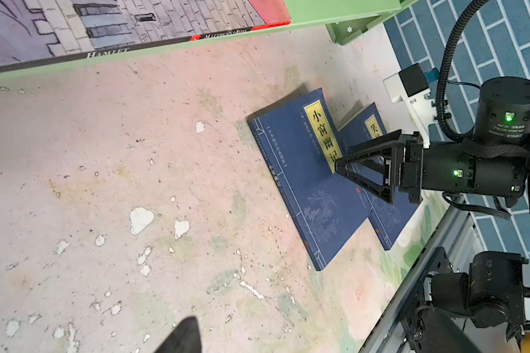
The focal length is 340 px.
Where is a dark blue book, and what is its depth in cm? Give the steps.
Location: (293, 130)
Edges: (283, 103), (346, 241)
Span in pixels = sqrt((346 - 283)^2 + (241 - 103)^2) = 152 px
True span ≈ 18.4 cm
Distance = focal length * true span / span in pixels = 340 * 18.4 / 152 = 41.2 cm
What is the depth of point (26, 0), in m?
0.143
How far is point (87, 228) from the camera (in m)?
0.248
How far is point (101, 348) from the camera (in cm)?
23.4
